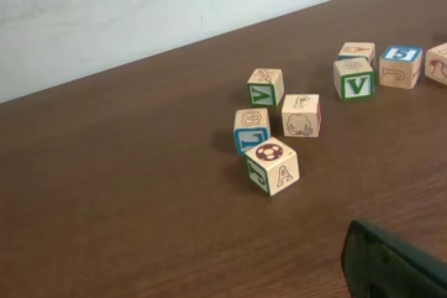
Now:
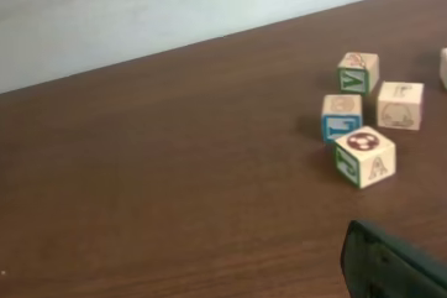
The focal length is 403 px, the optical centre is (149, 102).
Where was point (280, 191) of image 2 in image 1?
[200, 205]
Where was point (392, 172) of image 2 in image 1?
[296, 178]
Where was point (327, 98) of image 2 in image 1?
[238, 113]
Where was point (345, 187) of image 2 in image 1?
[257, 196]
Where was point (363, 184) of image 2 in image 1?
[273, 192]
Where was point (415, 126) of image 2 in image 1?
[315, 134]
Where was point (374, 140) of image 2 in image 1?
[279, 150]
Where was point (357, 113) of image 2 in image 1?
[264, 125]
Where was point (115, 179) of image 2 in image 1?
[40, 210]
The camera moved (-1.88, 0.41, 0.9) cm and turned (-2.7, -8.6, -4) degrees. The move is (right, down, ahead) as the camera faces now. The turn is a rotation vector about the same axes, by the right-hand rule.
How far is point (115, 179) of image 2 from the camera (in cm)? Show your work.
Match in image 1: (40, 210)
Lens distortion: small
Corrected for the turn = (40, 210) rotated by (2.7, 8.6, 4) degrees = (97, 182)
Disparity in x = 97 - 115 = -18 px
Pixels from centre = 97 - 149 = -52 px
Depth = (focal length * move right - pixels from centre * move ahead) / disparity = (403 * (-1.88) - (-52) * 0.9) / (-18) = (-757.64 - (-46.8)) / (-18) = -710.84 / (-18) = 39.5 cm
